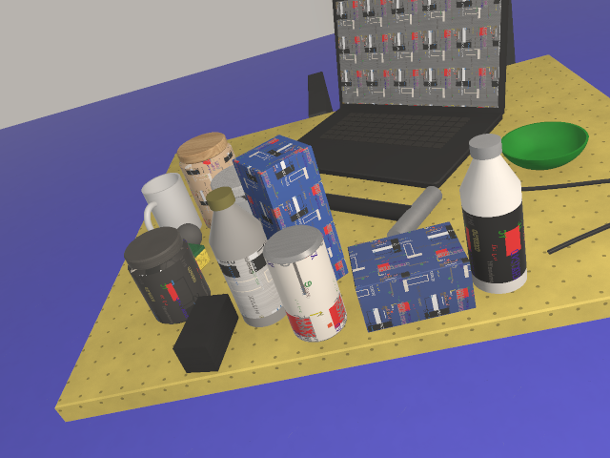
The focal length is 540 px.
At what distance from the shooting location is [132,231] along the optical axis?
2759mm

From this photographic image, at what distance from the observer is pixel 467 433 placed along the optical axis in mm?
1333

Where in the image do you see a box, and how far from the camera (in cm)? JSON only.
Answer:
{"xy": [412, 277], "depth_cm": 55.8}

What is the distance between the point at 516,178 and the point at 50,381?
190.2cm

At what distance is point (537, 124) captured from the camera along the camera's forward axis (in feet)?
2.674

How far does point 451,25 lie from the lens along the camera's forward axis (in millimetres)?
932

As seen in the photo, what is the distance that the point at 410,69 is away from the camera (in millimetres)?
1012

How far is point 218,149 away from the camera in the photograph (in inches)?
31.88

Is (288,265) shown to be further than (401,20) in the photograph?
No

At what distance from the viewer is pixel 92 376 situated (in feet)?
2.182

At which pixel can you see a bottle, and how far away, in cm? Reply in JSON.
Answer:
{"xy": [243, 259], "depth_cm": 59.9}

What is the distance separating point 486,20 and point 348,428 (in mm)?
1052

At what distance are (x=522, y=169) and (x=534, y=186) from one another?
61 millimetres

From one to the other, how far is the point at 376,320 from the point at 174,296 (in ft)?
0.848

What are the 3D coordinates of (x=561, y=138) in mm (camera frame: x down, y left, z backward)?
(-133, -381, -797)

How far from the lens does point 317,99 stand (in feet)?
7.850

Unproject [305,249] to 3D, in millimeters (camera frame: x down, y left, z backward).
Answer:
(21, 0, -547)

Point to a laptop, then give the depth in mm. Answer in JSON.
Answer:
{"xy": [412, 88], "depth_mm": 1022}

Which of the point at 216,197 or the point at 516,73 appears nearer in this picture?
the point at 216,197

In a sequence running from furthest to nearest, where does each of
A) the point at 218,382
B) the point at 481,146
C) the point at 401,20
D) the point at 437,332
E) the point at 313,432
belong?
the point at 313,432 > the point at 401,20 > the point at 218,382 > the point at 437,332 > the point at 481,146
